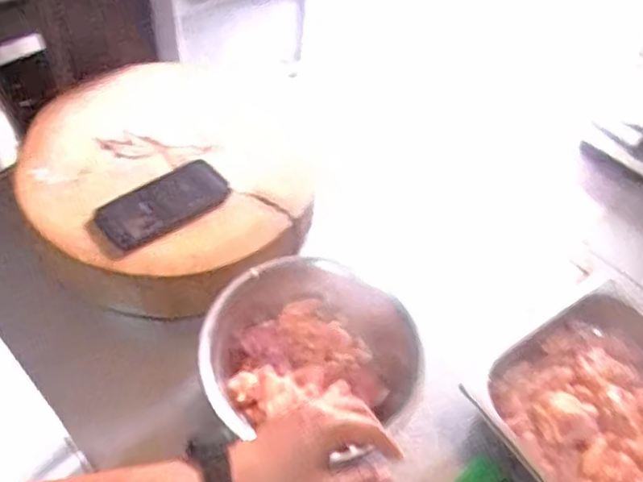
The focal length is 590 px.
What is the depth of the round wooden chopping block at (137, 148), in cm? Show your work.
Edge pixels: (13, 190), (315, 190)
True size ≈ 41.3 cm
Apparent size = 315 − 13 = 302 px
Depth = focal length × true size ÷ apparent size = 590 × 41.3 ÷ 302 = 80.7 cm
